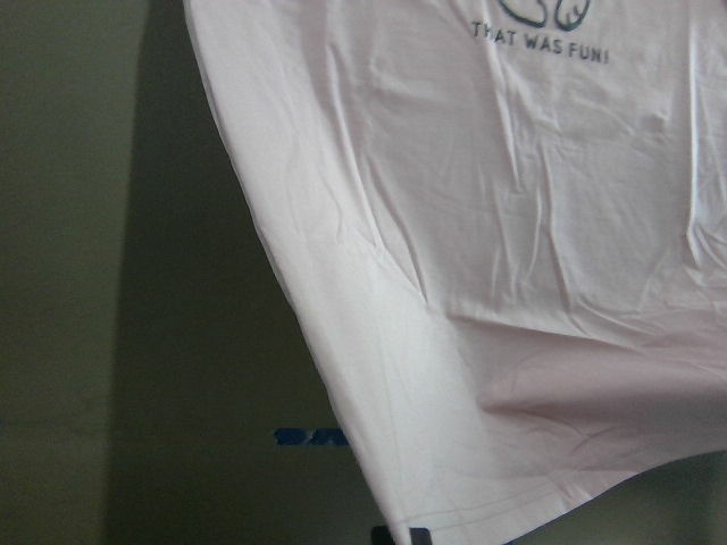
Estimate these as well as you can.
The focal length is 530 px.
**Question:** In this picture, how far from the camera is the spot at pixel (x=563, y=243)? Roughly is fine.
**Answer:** 0.37 meters.

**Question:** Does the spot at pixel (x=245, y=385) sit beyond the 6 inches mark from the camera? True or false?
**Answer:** True.

